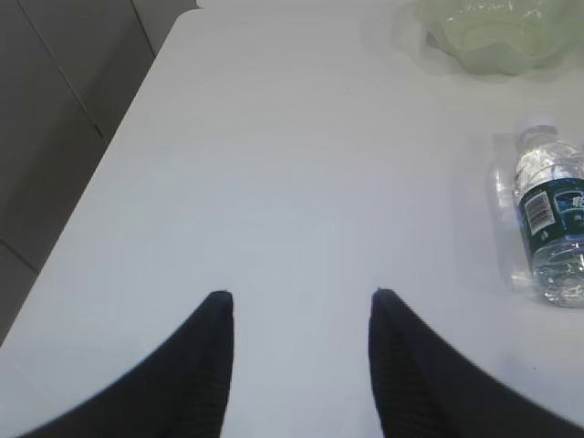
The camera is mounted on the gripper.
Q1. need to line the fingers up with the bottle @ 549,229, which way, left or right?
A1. Right

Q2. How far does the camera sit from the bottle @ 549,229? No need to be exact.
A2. 13 inches

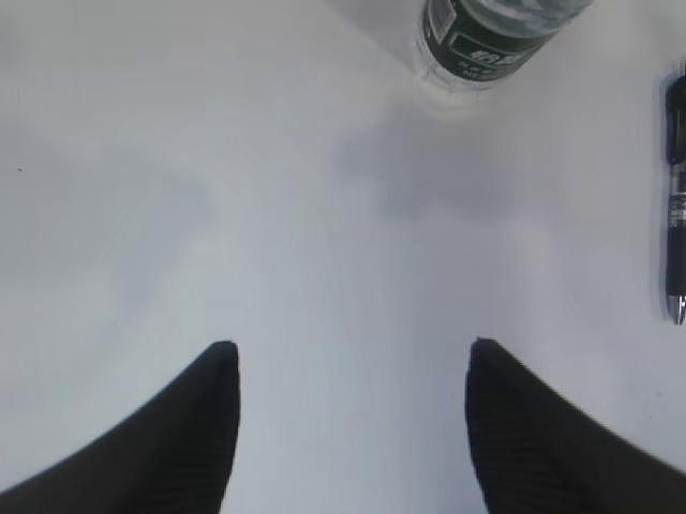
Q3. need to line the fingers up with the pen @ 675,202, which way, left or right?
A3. Right

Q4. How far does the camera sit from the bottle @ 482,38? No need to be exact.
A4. 8 inches

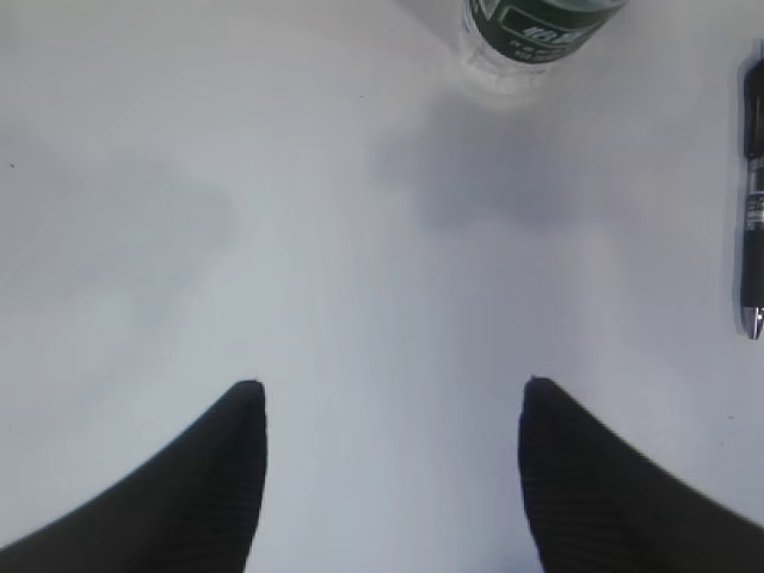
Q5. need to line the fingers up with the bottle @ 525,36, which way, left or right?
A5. Right

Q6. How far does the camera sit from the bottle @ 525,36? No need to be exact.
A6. 9 inches

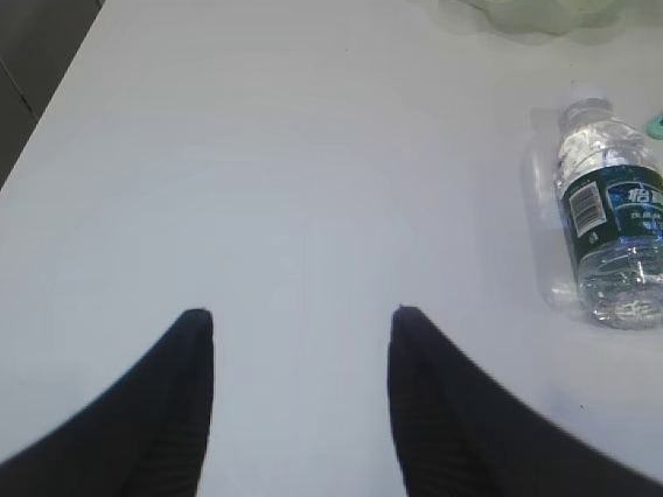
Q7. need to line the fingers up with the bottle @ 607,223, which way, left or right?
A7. Right

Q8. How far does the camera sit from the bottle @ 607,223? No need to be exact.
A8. 13 inches

